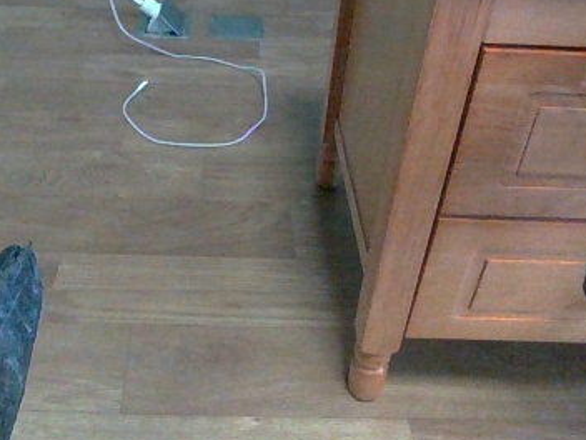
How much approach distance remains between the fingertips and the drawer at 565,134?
34.2 centimetres
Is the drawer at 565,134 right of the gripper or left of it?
right
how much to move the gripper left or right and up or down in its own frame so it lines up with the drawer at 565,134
23.1 centimetres to the right; 16.8 centimetres down
